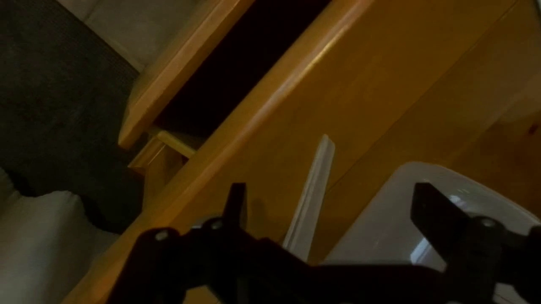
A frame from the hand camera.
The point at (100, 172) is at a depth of 100.8 cm.
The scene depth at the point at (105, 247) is 97.8 cm.
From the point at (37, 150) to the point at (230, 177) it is 101.3 cm.
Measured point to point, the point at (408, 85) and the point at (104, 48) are 90.5 cm apart.
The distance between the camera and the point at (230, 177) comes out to 20.5 cm.
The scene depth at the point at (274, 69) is 20.2 cm.
